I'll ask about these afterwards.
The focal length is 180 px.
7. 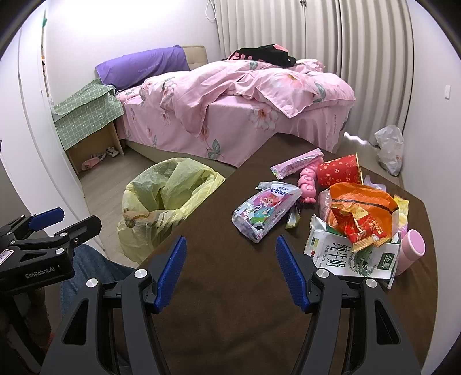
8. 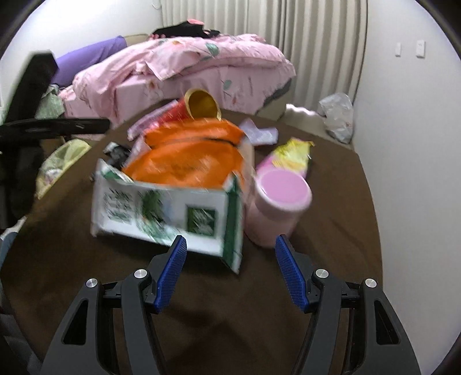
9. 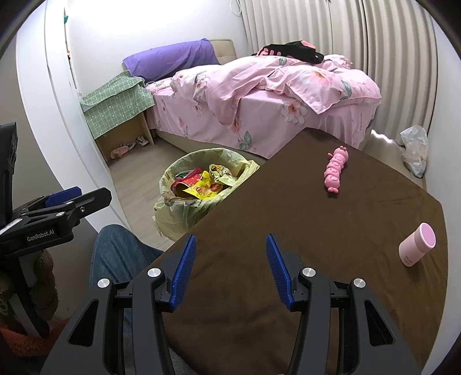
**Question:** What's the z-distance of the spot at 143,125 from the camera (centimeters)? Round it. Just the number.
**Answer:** 168

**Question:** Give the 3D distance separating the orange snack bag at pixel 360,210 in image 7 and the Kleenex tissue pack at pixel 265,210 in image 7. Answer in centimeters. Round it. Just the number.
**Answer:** 14

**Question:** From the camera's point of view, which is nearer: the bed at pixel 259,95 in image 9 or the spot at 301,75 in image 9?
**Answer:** spot at 301,75 in image 9

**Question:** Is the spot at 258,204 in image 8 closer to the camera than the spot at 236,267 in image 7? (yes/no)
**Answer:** yes

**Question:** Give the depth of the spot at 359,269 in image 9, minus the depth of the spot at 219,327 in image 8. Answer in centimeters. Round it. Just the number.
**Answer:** 8

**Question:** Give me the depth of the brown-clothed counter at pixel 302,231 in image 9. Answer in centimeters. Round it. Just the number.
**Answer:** 26

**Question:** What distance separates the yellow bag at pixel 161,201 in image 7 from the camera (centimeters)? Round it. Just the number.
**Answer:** 43

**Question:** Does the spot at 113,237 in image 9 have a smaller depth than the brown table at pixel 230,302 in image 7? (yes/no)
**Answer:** no

